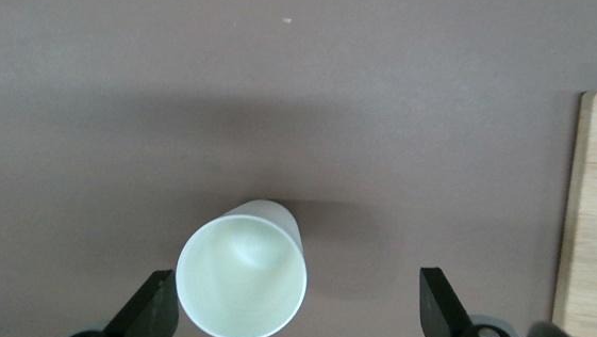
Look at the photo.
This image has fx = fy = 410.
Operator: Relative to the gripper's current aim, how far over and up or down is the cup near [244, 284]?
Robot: 0.045 m to the left, 0.068 m down
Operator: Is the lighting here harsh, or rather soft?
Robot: Rather soft, with blurry shadows
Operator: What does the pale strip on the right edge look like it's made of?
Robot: Light-colored wood
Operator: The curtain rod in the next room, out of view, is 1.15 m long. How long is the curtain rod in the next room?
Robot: 1.15 m
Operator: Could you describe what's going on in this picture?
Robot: A pale, empty cup is seen from above on a plain grayish-brown surface, with dark gripper fingers on either side of it at the bottom of the view. A strip of light, wood-like material shows along the right edge.
